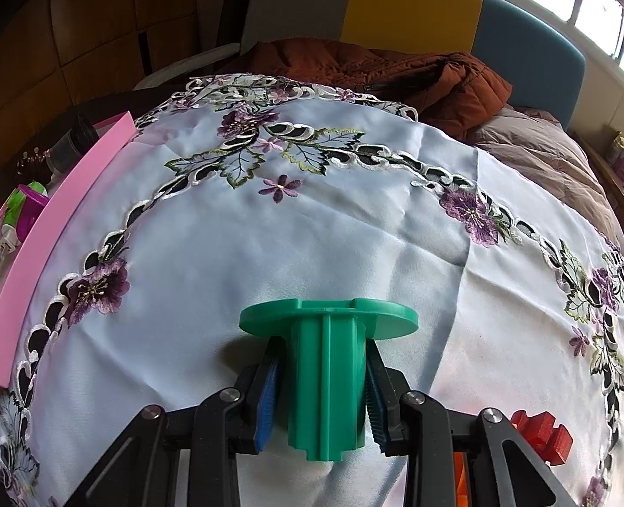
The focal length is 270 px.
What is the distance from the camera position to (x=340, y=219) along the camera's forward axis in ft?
0.55

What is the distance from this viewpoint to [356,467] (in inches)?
3.37

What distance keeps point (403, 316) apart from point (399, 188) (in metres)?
0.12

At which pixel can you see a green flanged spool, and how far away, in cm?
(326,363), 8.4 cm

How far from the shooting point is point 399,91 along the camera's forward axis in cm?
43.1

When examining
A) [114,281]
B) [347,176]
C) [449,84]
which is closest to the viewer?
[114,281]

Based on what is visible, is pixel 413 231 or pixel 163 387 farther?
pixel 413 231

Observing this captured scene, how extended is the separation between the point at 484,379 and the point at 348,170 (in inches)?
6.71

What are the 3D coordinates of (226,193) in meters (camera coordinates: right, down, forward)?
(-0.058, -0.042, 0.173)

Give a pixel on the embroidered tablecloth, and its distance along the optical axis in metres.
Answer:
(245, 255), 0.145 metres

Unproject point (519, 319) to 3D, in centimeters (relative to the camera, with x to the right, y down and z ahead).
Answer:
(13.8, 4.1, 13.3)

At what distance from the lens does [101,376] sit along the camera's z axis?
0.309ft

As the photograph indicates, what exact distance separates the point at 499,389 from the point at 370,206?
0.467 ft

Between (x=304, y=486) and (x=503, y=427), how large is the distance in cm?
8.2

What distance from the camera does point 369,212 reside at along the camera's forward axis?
173 mm

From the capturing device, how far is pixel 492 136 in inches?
14.61

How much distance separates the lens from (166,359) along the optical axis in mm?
107

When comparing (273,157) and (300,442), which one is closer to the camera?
(300,442)

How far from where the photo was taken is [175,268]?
0.14m
